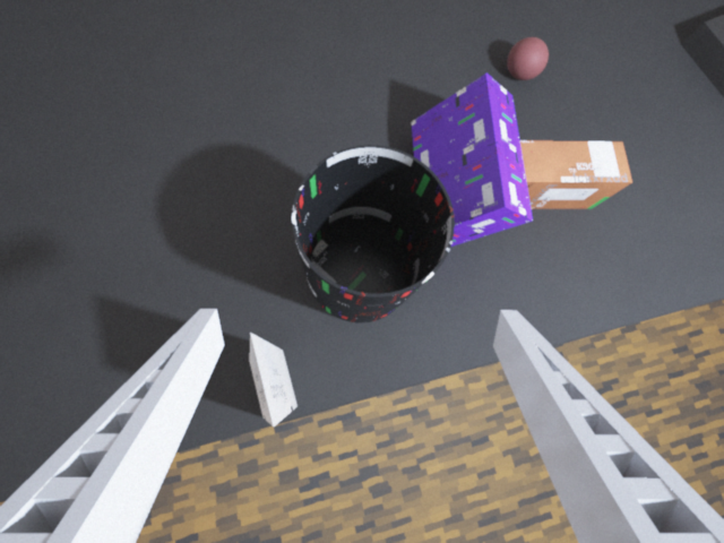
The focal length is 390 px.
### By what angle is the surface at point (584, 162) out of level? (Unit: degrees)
0

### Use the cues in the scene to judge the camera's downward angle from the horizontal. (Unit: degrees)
74

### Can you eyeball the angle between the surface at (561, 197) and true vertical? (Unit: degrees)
0

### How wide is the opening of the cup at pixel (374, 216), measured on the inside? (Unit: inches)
4

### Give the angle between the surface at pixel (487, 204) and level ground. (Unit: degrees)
52

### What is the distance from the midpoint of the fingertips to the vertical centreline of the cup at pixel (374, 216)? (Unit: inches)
3

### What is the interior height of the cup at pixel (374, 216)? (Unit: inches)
5

